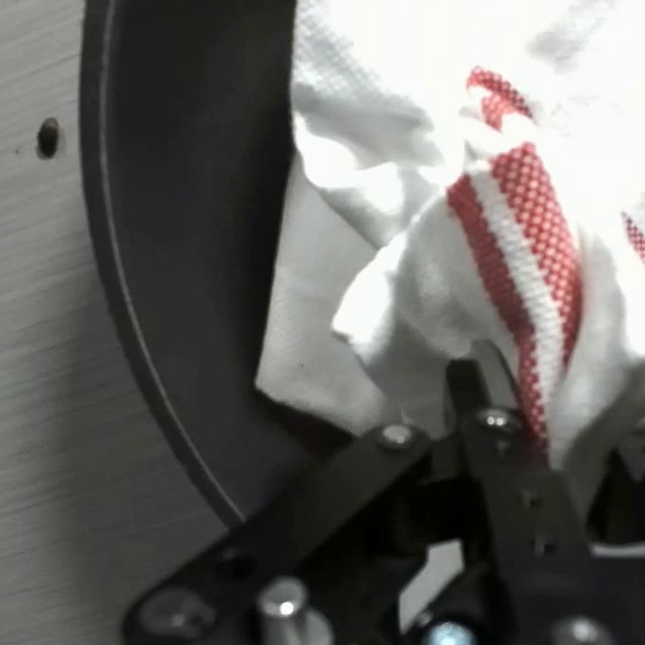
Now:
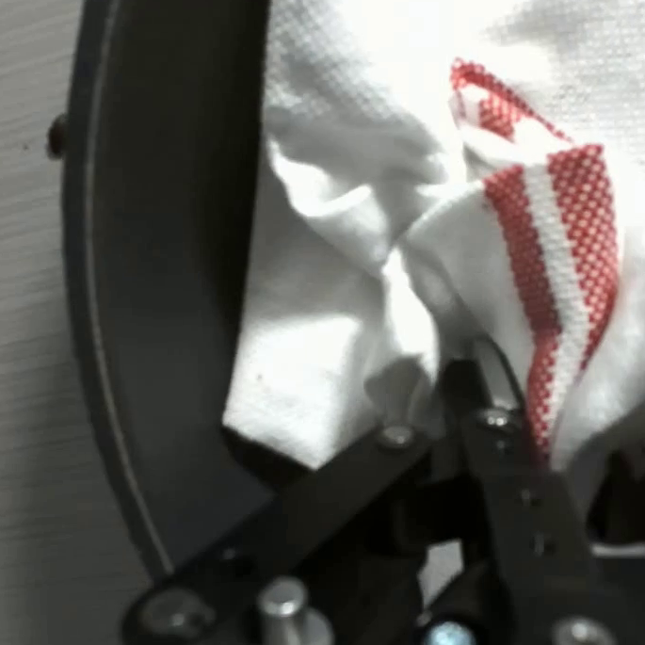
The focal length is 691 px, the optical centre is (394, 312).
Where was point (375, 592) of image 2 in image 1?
on the gripper
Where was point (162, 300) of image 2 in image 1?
[172, 263]
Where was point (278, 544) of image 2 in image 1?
on the gripper
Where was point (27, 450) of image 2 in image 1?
[54, 419]
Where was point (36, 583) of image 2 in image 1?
[76, 535]
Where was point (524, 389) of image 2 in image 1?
moved
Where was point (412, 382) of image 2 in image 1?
moved
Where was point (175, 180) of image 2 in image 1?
[170, 161]
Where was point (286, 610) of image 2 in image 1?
on the gripper
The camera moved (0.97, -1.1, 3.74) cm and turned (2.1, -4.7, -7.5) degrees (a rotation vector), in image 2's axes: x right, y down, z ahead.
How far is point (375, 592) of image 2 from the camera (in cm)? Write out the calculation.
Match in image 1: it moves with the camera, so can't triangulate
Depth ~ 11.3 cm
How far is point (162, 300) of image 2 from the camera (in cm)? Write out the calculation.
Match in image 1: (172, 263)
Lens distortion: small
With the camera's turn undone = (172, 263) rotated by (-2.1, 4.7, 7.5) degrees = (240, 265)
Shift in x = 240 - 162 = 78 px
Pixels from centre = 240 - 394 = -154 px
Depth = (focal length * move right - pixels from centre * move ahead) / shift = (691 * 0.97 - (-154) * 3.74) / 78 = (670.27 - (-575.96)) / 78 = 1246.23 / 78 = 16.0 cm
